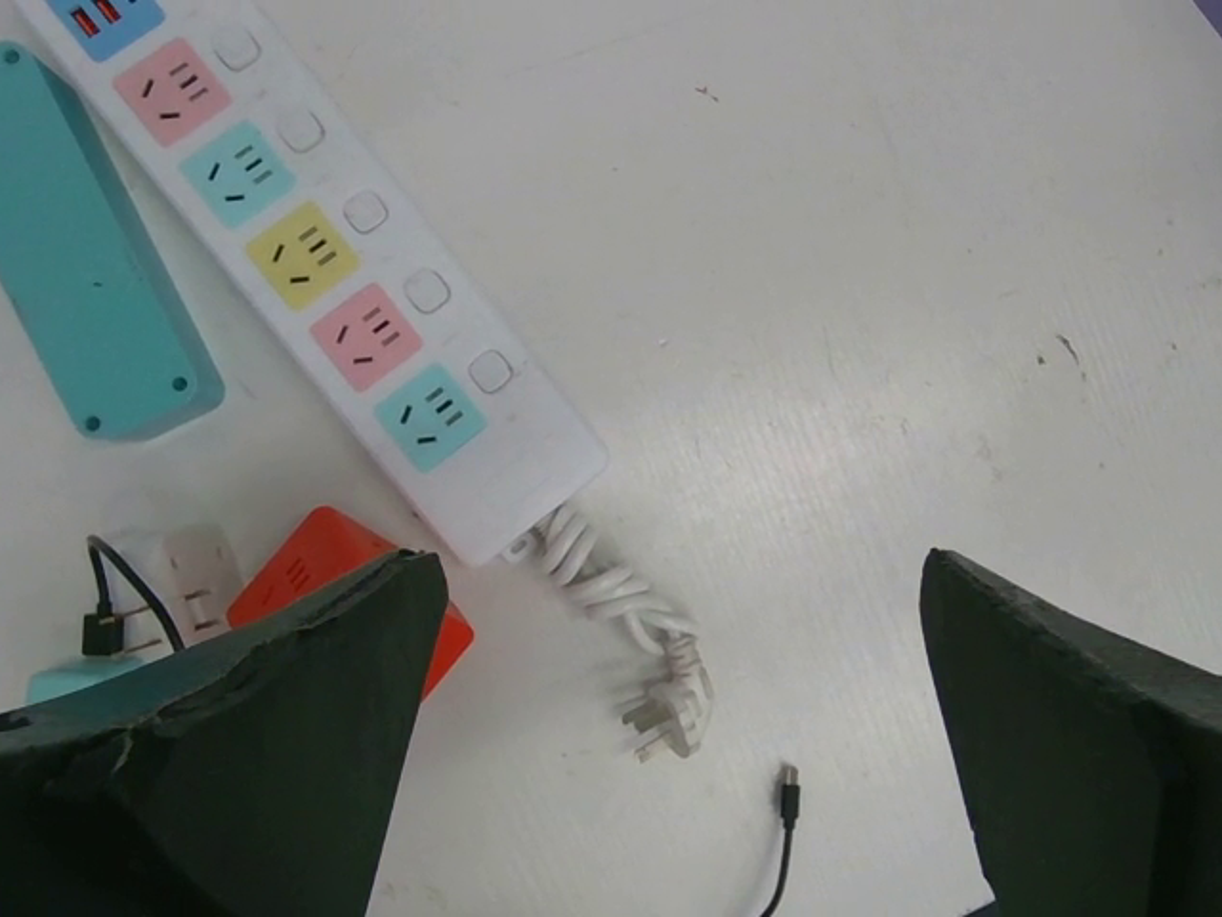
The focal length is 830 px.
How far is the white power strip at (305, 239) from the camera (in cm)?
34.1
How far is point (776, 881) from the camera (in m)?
0.383
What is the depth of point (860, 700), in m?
0.391
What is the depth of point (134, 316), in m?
0.332
